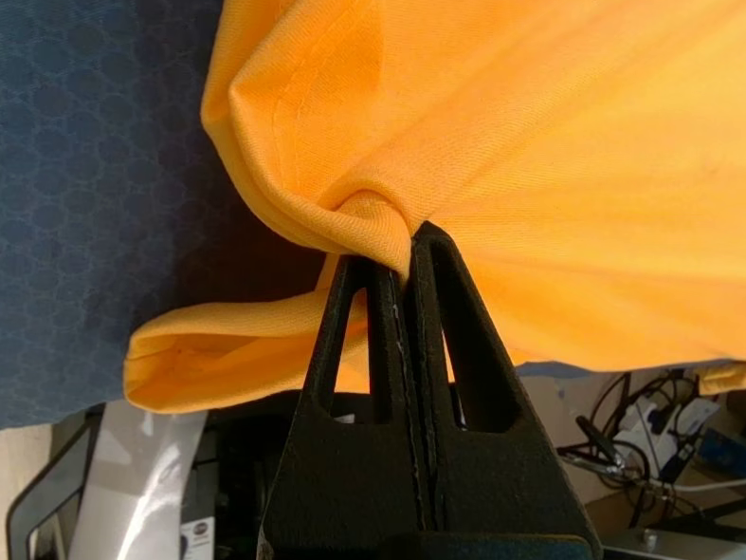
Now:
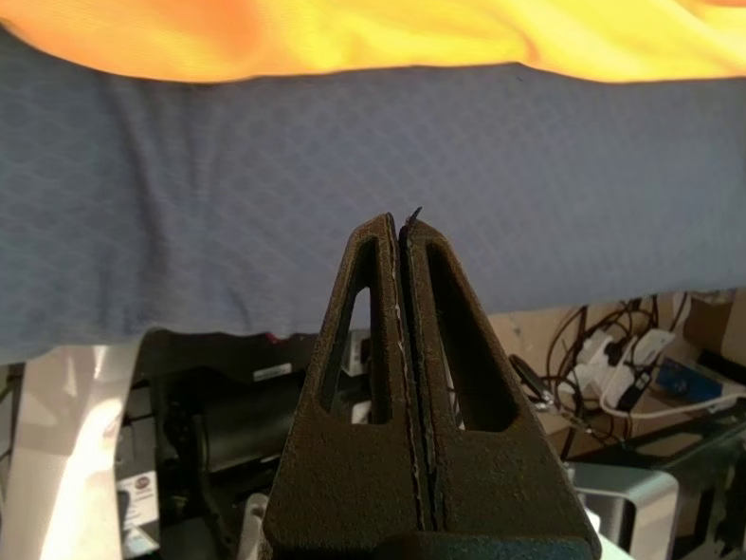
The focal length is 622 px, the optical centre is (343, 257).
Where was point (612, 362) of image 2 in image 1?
[656, 430]
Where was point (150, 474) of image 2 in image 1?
[208, 519]
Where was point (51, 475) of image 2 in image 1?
[120, 513]
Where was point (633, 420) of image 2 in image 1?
[676, 492]
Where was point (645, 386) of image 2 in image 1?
[688, 457]
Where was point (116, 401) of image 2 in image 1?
[188, 443]
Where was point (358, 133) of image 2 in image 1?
hidden
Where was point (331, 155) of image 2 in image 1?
hidden
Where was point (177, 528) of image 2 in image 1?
out of view
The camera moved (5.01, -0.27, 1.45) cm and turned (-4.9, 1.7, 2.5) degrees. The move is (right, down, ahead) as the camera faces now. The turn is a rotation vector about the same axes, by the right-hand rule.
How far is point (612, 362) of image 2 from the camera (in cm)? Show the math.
In image 1: (656, 430)
Lens distortion: small
Without the rotation = (656, 430) rotated by (4.9, -1.7, -2.5) degrees = (633, 359)
Parallax in x = 633 − 612 = 21 px
Pixels from centre = 633 − 343 = 290 px
Depth = (focal length × move right − pixels from centre × move ahead) ÷ parallax = (622 × 5.01 − 290 × 1.45) ÷ 21 = (3116.22 − 420.5) ÷ 21 = 2695.72 ÷ 21 = 128.4 cm
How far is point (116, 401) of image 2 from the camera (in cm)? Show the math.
In image 1: (188, 443)
Lens distortion: small
Without the rotation = (188, 443) rotated by (4.9, -1.7, -2.5) degrees = (179, 394)
Parallax in x = 179 − 116 = 63 px
Pixels from centre = 179 − 343 = -164 px
Depth = (focal length × move right − pixels from centre × move ahead) ÷ parallax = (622 × 5.01 − (-164) × 1.45) ÷ 63 = (3116.22 − (-237.8)) ÷ 63 = 3354.02 ÷ 63 = 53.2 cm
